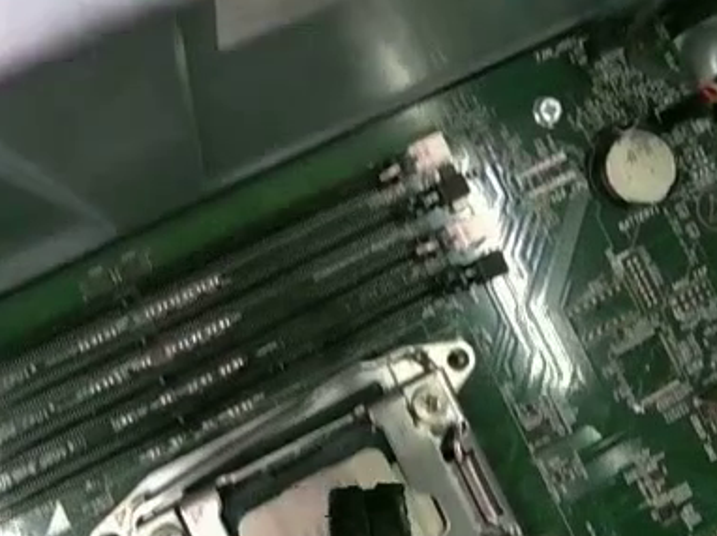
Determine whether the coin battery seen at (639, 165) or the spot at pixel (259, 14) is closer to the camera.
spot at pixel (259, 14)
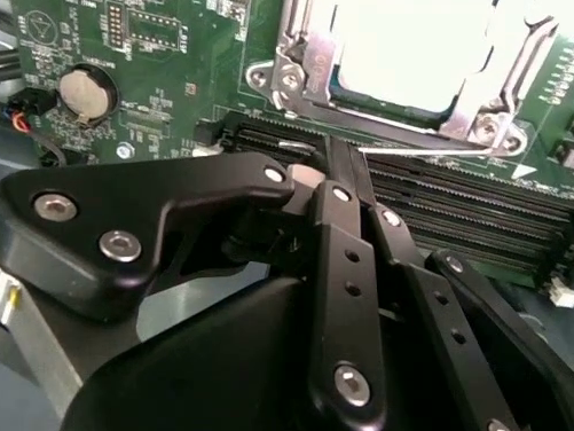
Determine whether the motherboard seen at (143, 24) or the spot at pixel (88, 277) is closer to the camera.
spot at pixel (88, 277)
